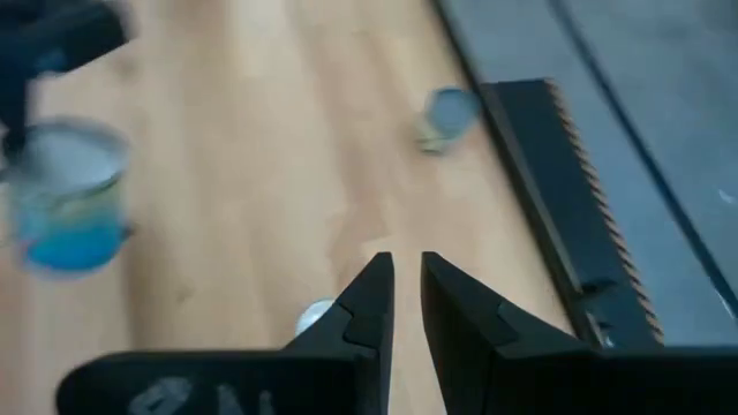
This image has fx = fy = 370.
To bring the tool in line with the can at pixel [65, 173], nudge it left.
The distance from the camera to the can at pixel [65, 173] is 24.4 cm.
